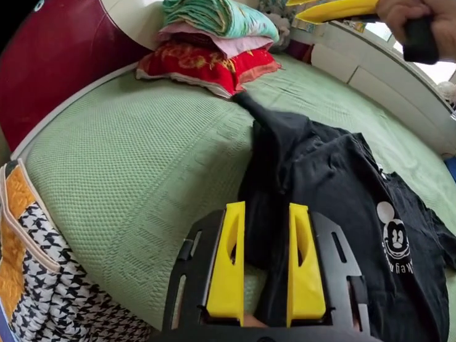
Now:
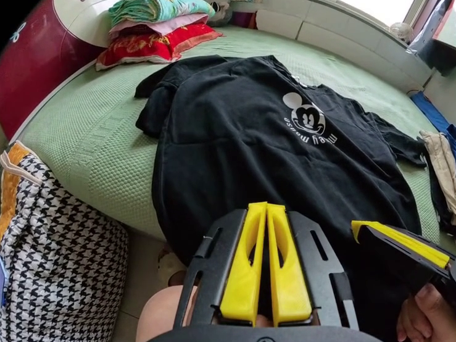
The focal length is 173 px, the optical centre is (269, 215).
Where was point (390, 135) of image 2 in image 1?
[443, 237]
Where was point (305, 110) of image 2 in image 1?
[396, 225]
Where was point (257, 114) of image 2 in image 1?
[362, 242]
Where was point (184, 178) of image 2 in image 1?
hidden
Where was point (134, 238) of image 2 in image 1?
hidden
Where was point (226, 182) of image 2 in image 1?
hidden
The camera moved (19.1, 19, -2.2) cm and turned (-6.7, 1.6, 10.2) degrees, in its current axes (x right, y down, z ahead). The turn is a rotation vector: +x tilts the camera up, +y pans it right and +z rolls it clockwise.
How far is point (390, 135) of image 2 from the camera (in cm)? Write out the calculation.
Match in image 1: (443, 237)
Lens distortion: too large to triangulate
Depth by eye ≈ 47.0 cm
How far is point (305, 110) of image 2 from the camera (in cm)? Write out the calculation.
Match in image 1: (396, 225)
Lens distortion: too large to triangulate
Depth by eye ≈ 36.9 cm
